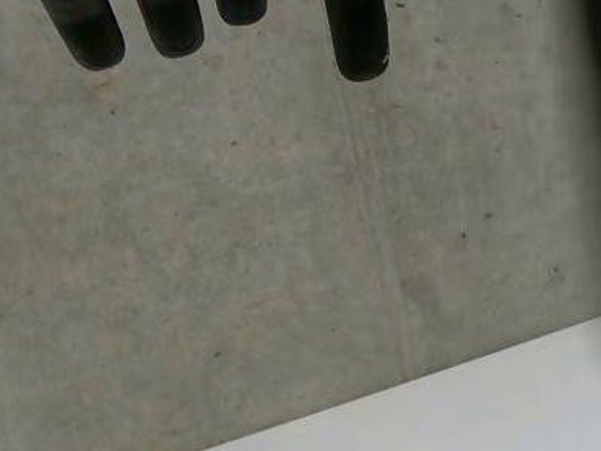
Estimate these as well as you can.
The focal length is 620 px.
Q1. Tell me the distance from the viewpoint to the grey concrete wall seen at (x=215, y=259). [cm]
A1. 67.3 cm

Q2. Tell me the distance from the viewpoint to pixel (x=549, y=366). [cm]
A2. 67.2 cm

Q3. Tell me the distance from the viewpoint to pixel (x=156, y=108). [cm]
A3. 64.2 cm

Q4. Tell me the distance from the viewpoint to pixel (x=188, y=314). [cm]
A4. 67.5 cm

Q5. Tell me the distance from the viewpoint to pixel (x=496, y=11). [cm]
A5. 69.4 cm

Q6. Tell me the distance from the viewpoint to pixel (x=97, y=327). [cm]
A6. 66.0 cm

